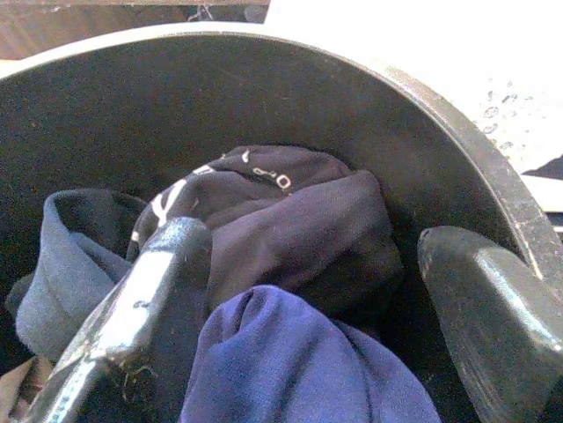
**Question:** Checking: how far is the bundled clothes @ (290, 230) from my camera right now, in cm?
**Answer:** About 16.5 cm.

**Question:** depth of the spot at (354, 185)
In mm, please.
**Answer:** About 175 mm.

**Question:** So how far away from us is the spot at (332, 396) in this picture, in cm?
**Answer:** About 10.5 cm.

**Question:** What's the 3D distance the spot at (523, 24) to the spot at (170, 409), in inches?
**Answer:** About 7.4 in.

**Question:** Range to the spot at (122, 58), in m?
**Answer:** About 0.173 m.

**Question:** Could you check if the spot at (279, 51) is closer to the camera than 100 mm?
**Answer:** No.

